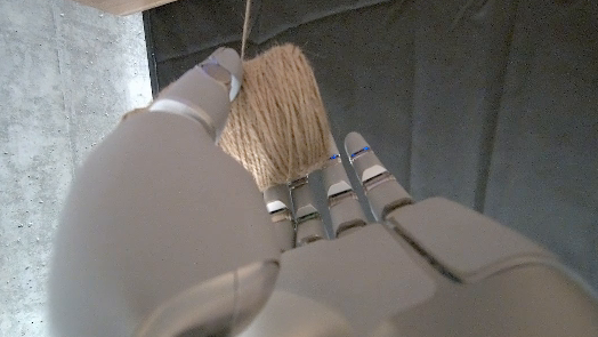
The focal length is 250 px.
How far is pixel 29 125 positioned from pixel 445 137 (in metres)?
0.84

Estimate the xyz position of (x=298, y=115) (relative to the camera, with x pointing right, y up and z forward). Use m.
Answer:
(-0.001, 0.025, 0.132)

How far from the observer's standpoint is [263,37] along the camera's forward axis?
0.51 m

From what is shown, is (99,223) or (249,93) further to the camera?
(249,93)

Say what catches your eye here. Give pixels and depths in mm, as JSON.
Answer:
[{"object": "twine spool", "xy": [280, 113], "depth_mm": 131}]

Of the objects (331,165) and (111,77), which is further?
(111,77)

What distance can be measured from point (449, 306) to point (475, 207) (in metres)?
0.38

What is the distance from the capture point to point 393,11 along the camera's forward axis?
15.44 inches

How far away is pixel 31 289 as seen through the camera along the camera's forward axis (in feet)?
1.81

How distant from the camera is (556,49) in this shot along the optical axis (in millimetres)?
321

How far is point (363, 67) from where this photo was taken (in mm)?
421

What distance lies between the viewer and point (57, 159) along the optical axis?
580 mm

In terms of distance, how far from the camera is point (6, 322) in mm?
514

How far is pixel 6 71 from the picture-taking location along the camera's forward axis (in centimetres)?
49.2

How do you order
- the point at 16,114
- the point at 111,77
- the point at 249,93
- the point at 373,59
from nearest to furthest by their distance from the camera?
1. the point at 249,93
2. the point at 373,59
3. the point at 16,114
4. the point at 111,77

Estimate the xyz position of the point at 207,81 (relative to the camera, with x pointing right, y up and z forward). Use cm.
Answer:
(-3.5, 3.0, 9.4)

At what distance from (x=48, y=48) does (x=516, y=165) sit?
0.92m

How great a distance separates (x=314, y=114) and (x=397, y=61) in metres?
0.32
